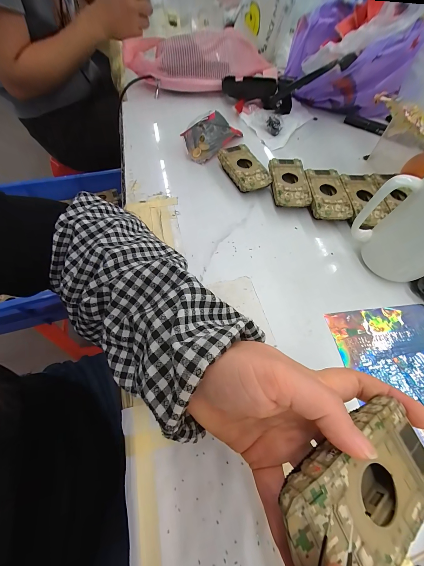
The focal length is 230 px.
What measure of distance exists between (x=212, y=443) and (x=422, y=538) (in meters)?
0.17

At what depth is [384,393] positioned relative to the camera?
144mm

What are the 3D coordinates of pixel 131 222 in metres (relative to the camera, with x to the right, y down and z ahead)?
(-0.089, -0.067, 0.251)

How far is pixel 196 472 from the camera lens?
18.7 centimetres

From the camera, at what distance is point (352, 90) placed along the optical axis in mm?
440

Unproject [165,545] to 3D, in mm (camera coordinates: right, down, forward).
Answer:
(-34, 191, 166)

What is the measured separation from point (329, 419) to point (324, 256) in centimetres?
23.6

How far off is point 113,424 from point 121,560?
0.15 meters

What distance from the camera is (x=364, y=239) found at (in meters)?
0.28

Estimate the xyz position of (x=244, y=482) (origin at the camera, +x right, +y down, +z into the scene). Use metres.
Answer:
(0.027, 0.162, 0.185)

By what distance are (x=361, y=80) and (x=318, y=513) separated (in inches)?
24.66

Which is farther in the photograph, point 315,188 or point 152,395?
point 315,188

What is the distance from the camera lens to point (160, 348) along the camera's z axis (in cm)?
14.3

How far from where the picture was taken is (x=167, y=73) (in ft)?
1.52

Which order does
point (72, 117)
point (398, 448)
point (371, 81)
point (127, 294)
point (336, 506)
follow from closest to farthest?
point (336, 506) < point (398, 448) < point (127, 294) < point (371, 81) < point (72, 117)

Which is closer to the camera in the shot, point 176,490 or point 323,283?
point 176,490

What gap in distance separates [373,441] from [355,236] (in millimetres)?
237

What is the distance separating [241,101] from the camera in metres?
0.46

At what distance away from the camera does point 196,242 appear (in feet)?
0.99

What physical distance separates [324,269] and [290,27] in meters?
0.62

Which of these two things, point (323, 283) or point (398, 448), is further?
point (323, 283)

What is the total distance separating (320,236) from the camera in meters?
0.32

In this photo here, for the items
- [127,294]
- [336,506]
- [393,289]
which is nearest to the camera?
[336,506]
